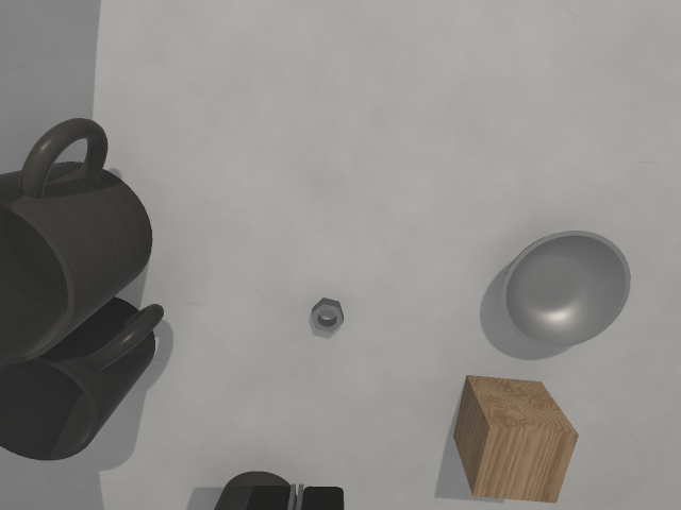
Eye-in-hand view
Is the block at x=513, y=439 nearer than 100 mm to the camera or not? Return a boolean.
false
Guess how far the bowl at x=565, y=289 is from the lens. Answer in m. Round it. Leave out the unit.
0.29
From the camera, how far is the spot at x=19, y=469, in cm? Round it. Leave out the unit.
35
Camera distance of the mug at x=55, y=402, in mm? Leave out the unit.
285
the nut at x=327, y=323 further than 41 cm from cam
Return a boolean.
false
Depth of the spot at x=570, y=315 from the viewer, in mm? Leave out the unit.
292
